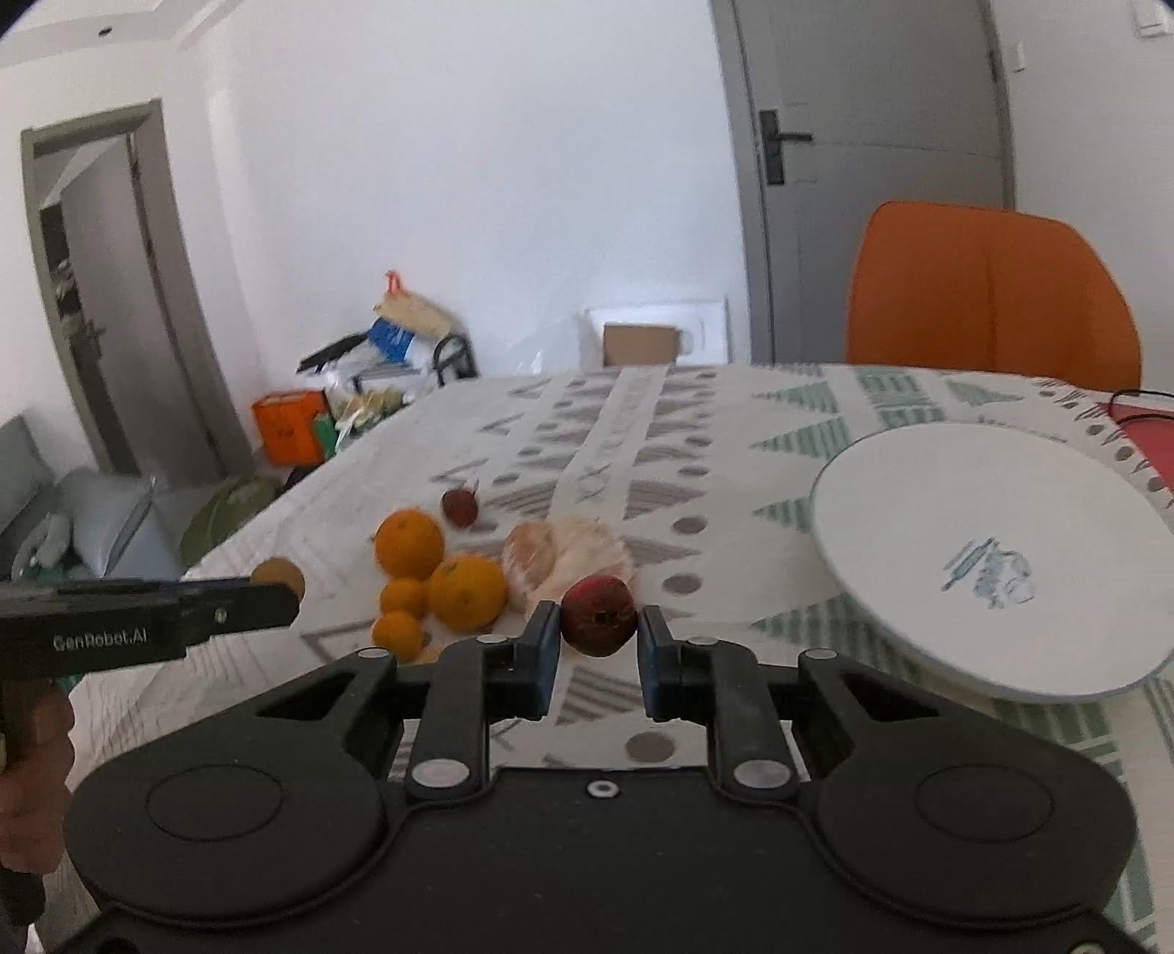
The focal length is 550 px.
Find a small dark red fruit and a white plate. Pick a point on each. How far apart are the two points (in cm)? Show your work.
Small dark red fruit: pixel (596, 607), depth ≈ 12.6 cm
White plate: pixel (1004, 558), depth ≈ 22.6 cm
Gap across the image ≈ 20.9 cm
Depth gap = 22.6 − 12.6 = 10.0 cm
Total distance = √(gap across the image² + depth gap²) = √(20.9² + 10.0²) = 23.2 cm
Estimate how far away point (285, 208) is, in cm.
183.0
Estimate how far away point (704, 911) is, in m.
0.037
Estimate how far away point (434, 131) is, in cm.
155.2
